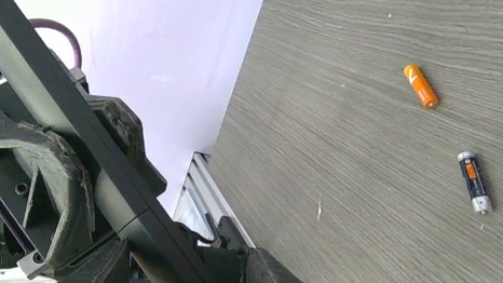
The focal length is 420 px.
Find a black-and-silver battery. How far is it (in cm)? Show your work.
Position in the image: (466, 158)
Edges: (465, 152), (484, 213)
Span in the image = sqrt((484 - 465)^2 + (213 - 152)^2) = 64 px
Real span: about 4.2 cm
Depth = focal length * real span / span in the image = 420 * 4.2 / 64 = 27.6 cm
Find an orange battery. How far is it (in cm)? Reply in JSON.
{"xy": [427, 97], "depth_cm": 31.0}
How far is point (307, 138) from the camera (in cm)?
46.3
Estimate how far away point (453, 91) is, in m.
0.30
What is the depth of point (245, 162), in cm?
59.6
